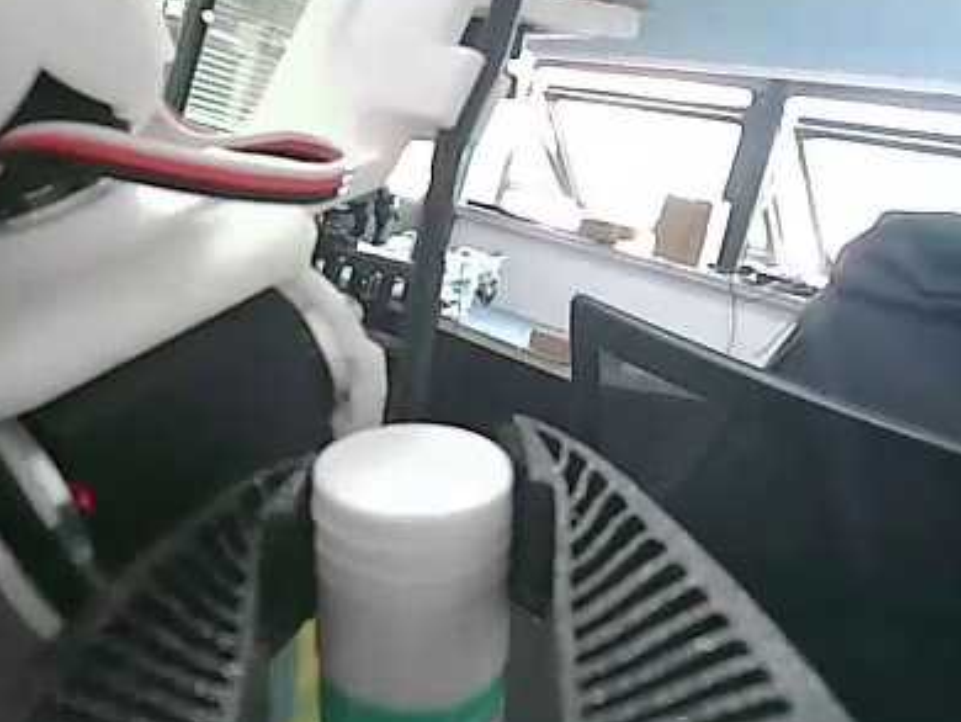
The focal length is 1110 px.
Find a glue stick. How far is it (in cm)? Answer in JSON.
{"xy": [412, 681], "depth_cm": 12.0}
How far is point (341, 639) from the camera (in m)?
0.121
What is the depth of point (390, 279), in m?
2.336
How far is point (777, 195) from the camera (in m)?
2.748
